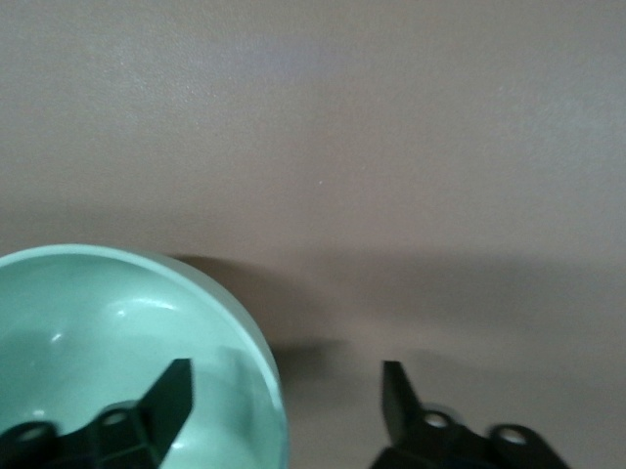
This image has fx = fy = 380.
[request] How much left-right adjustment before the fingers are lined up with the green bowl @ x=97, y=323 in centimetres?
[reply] Left by 8.9 centimeters.
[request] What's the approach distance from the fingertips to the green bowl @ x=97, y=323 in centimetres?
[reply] About 1.2 centimeters.
